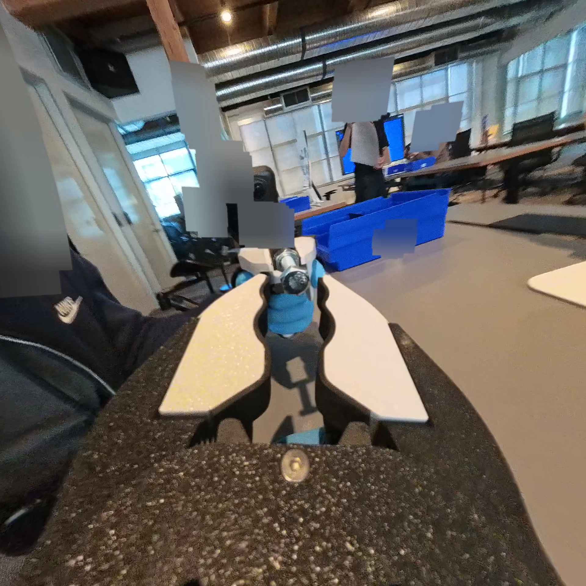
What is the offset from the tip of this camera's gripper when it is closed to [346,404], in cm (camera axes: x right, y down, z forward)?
(1.4, 3.9, -7.7)

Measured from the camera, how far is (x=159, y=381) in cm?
6.9

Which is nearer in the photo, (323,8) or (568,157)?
(323,8)

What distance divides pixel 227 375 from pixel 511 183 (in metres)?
2.85

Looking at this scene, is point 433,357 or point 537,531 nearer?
point 537,531

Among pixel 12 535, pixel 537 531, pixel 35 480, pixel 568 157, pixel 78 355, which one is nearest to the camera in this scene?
pixel 537 531

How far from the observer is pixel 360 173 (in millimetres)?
2751

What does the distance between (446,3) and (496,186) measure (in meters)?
2.86

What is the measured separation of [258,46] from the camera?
11.953 feet

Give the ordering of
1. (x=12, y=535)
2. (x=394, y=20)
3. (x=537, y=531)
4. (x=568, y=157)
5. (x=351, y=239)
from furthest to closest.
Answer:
(x=568, y=157) > (x=394, y=20) > (x=351, y=239) > (x=12, y=535) > (x=537, y=531)

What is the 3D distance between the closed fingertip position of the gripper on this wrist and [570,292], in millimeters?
344

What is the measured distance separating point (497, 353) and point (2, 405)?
1.390 ft

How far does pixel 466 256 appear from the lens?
1.458ft

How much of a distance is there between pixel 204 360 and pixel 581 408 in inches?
10.16

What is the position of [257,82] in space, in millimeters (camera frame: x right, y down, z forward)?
(-624, -3670, 4281)

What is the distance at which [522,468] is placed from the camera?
15.2 cm

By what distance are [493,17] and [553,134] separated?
2749mm

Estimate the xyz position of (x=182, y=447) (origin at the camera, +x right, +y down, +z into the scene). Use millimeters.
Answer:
(-25, 35, 56)

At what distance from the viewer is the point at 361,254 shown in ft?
1.74

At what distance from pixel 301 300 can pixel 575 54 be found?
822.9cm

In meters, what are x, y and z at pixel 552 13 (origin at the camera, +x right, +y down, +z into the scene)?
(4.610, -4.962, 4.366)

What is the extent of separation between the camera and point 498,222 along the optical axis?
1.843ft

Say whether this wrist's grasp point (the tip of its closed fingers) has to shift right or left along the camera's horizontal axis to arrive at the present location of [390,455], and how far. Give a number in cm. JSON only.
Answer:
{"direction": "right", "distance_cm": 2.0}

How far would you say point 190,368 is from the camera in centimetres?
7.4

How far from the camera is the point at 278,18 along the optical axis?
384.3cm

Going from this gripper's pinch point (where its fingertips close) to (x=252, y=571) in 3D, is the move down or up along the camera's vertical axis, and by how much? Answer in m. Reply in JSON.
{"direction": "down", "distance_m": 0.051}
